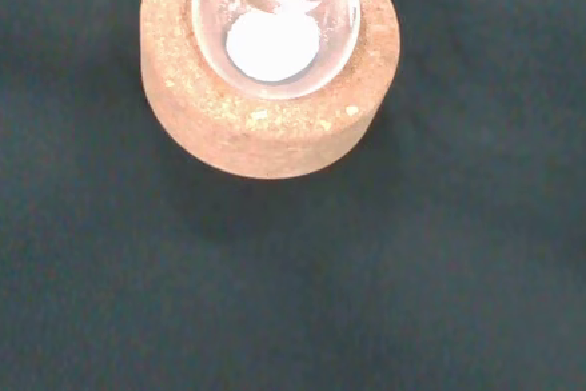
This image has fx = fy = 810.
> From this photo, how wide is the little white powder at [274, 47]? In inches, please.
1.1 inches
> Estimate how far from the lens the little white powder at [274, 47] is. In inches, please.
9.3 inches
